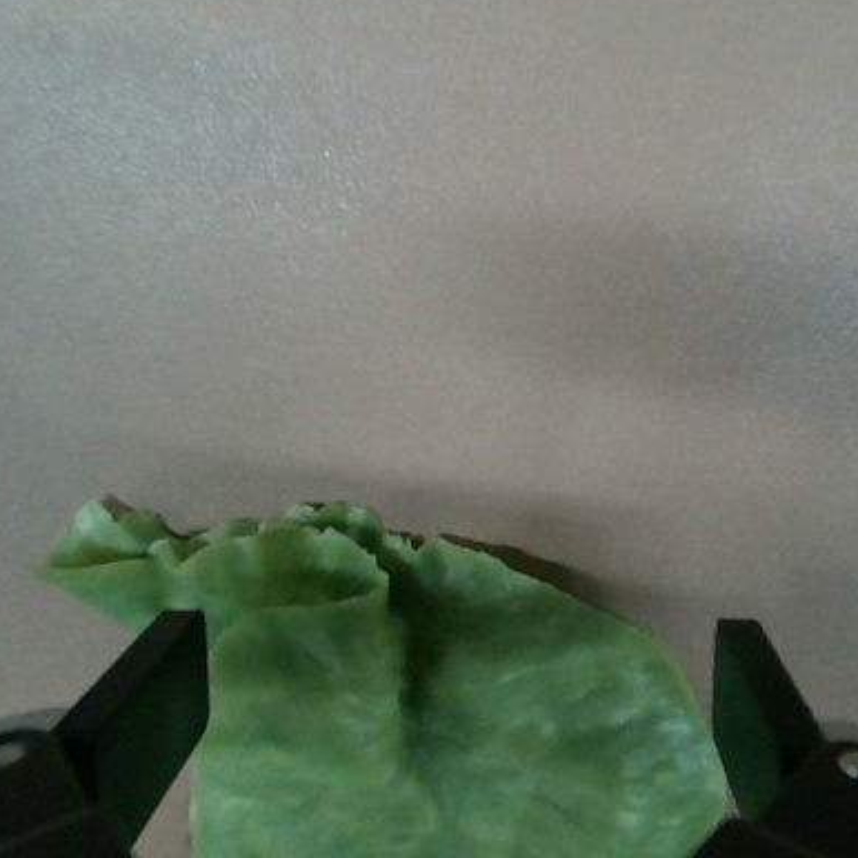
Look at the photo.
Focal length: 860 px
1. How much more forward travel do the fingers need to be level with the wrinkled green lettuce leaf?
13 millimeters
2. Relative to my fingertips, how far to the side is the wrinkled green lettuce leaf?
10 millimeters to the left
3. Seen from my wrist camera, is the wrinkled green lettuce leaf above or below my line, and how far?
16 millimeters down
